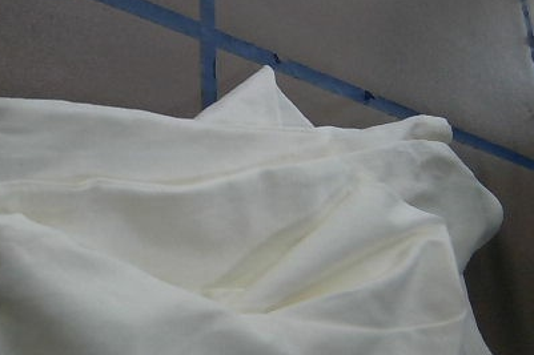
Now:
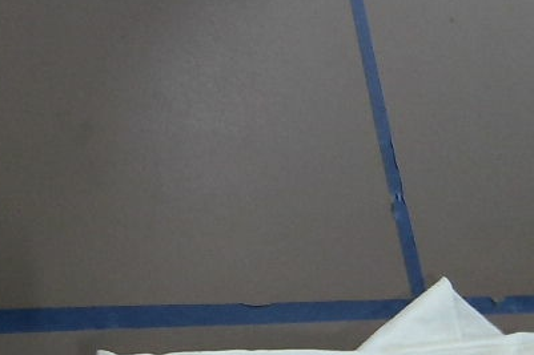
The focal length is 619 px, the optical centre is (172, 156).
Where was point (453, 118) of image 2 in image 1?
out of view
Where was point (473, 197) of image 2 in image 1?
out of view
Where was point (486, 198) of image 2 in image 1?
out of view
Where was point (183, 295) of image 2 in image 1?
out of view
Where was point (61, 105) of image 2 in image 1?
out of view
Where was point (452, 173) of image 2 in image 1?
out of view
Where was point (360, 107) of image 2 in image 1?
out of view
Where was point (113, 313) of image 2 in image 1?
out of view
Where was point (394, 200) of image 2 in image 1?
out of view
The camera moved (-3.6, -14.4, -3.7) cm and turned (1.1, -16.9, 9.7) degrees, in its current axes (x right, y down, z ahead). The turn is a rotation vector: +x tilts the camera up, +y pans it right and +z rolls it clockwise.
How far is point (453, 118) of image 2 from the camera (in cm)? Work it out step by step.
Same point in image 1: out of view, so can't triangulate
Estimated depth ~ 38.3 cm
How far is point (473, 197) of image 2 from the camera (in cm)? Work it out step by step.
Same point in image 1: out of view, so can't triangulate
Estimated depth ~ 36.5 cm
